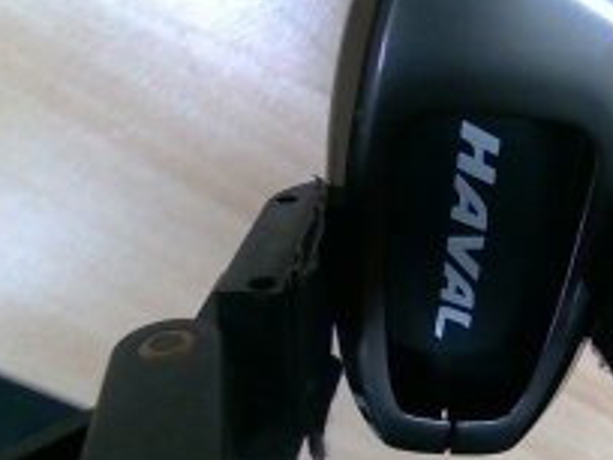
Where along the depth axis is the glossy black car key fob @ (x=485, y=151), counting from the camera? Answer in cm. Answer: Somewhere near 7.1 cm.
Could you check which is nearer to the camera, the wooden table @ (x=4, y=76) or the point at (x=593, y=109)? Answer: Closer: the point at (x=593, y=109)
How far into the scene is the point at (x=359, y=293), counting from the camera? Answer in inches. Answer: 3.3 in or so.
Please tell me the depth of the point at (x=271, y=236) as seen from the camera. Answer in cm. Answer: 8.0 cm or so.
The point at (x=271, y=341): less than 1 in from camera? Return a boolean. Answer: False
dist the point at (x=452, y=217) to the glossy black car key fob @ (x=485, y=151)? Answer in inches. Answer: It comes to 0.4 in.
